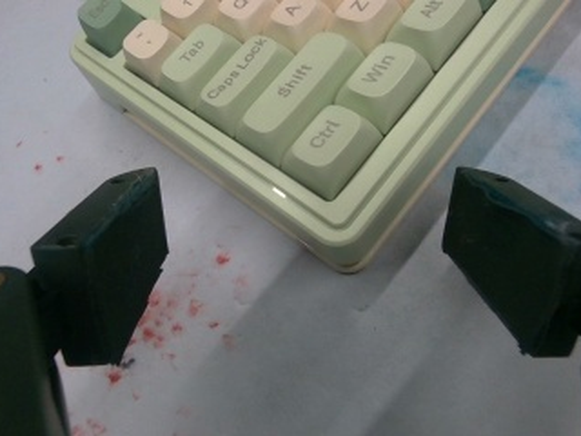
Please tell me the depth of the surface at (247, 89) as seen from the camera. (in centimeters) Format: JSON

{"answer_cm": 11.5}

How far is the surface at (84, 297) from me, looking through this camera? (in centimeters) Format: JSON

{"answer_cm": 7.1}

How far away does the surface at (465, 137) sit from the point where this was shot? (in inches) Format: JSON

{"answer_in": 4.7}

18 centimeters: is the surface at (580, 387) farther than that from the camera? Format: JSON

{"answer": false}

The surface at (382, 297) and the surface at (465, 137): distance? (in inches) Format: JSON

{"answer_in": 2.2}

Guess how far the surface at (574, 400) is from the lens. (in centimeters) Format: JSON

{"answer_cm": 8.8}

